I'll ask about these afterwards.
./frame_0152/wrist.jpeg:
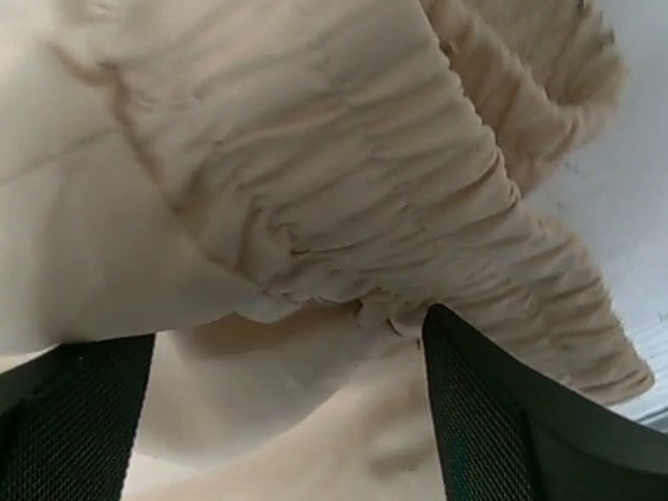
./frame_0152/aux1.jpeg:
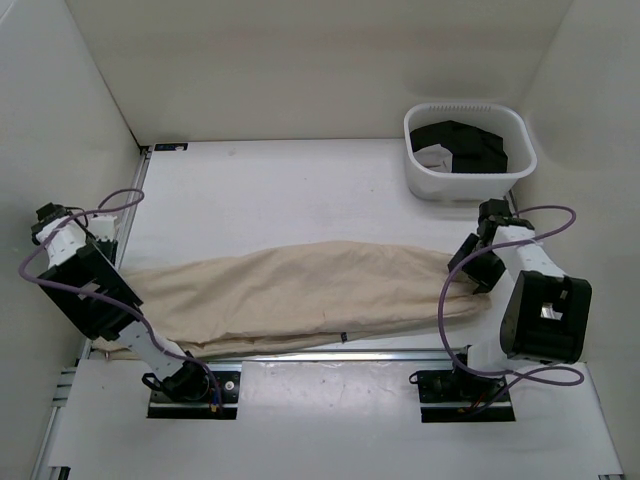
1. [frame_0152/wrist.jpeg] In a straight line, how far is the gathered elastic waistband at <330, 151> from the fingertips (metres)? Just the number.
0.065
